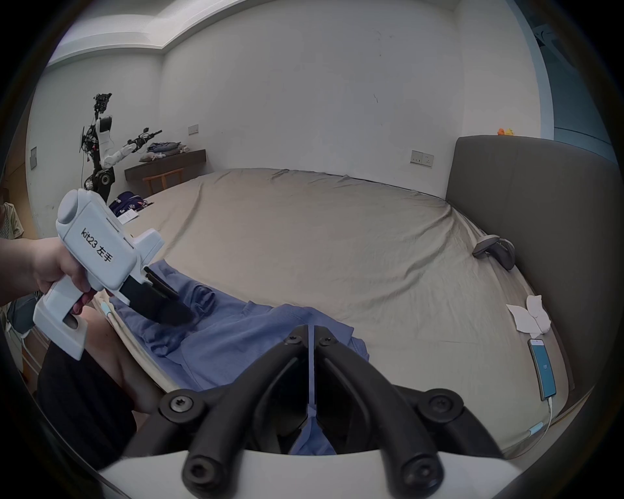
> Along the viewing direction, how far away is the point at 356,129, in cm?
113.9 cm.
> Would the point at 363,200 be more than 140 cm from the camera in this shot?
No.
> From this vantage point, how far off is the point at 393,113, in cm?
99.6 cm.
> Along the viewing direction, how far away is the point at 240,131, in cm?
135.9 cm.
